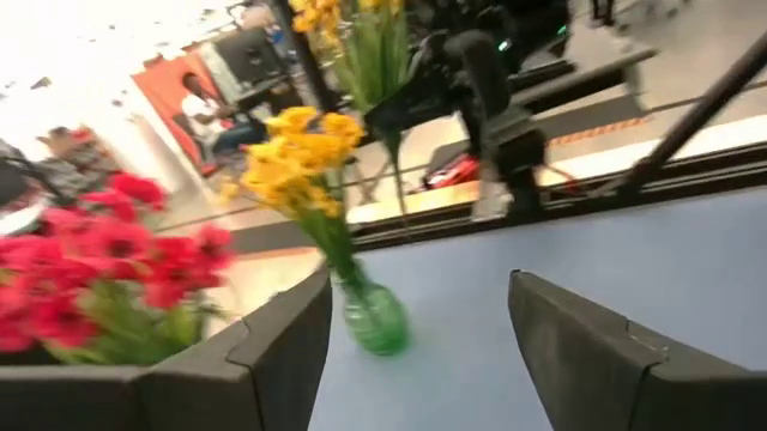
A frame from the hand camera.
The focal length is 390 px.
What's the approach-axis offset to the red flower at <139, 187> from the fingertips? Report lengths in cm. 15.0
Does the end effector have to travel left to line up with the red flower at <139, 187>? Yes or no? yes
